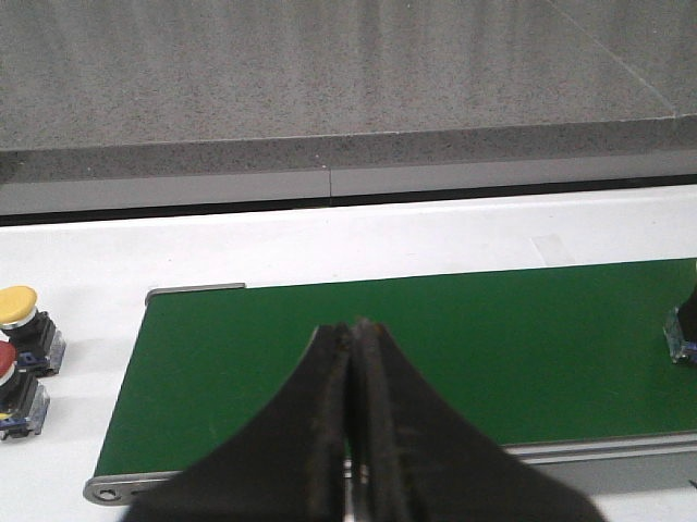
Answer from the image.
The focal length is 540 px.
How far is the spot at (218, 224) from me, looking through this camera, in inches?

Around 23.8 in.

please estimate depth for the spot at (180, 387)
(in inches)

That's 14.2 in.

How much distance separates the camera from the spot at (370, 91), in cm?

Depth: 64.4 cm.

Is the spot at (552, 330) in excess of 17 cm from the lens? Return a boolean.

true

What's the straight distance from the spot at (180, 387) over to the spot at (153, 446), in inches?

~1.7 in

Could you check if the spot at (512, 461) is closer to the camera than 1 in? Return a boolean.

false

